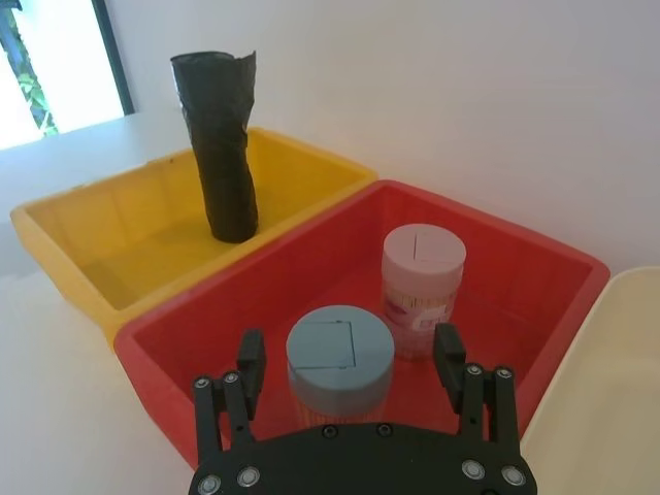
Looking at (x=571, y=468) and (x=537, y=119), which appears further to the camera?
(x=537, y=119)

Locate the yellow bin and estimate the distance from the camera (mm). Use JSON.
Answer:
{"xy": [125, 232], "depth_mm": 383}

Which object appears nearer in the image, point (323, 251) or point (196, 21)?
point (323, 251)

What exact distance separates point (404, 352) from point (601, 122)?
194 millimetres

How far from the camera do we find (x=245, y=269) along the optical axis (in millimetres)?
252

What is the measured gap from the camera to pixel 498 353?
0.900 feet

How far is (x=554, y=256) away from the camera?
0.254 m

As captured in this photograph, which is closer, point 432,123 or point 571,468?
point 571,468

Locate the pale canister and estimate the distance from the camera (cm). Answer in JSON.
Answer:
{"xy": [423, 290], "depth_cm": 21.3}

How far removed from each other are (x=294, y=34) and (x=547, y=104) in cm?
25.8

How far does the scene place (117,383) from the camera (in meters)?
0.268

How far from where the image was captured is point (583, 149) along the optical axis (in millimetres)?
274

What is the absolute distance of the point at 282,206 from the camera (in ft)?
1.399

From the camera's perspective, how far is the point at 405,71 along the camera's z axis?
34.2cm

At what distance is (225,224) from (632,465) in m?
0.316

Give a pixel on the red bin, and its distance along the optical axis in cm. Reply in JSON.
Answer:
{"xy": [536, 268], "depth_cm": 26.7}

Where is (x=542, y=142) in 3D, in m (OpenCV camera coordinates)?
(0.156, -0.076, 0.291)

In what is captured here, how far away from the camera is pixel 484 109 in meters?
0.310

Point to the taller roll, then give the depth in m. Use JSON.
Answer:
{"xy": [222, 144], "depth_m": 0.302}

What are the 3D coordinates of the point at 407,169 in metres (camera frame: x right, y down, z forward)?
(0.078, -0.075, 0.390)

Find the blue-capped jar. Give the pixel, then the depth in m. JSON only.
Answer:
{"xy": [340, 356], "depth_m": 0.164}

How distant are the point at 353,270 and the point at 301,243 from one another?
0.071 meters
